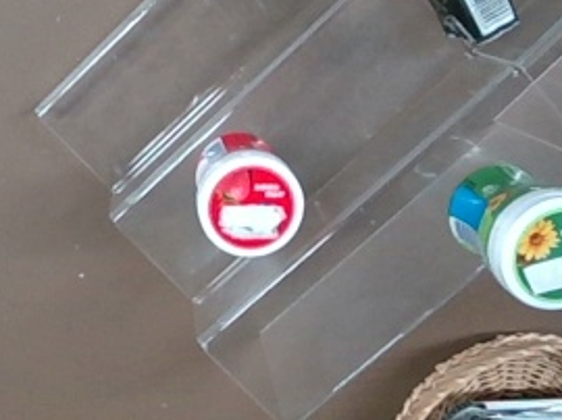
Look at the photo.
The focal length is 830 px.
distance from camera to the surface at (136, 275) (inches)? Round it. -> approx. 24 in
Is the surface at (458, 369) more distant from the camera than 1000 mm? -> nope
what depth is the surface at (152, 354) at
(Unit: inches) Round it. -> approx. 24 in
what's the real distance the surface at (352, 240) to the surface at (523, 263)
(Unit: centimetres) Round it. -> approx. 24 cm
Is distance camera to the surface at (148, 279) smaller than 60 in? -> yep
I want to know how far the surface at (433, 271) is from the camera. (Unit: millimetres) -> approx. 565 mm
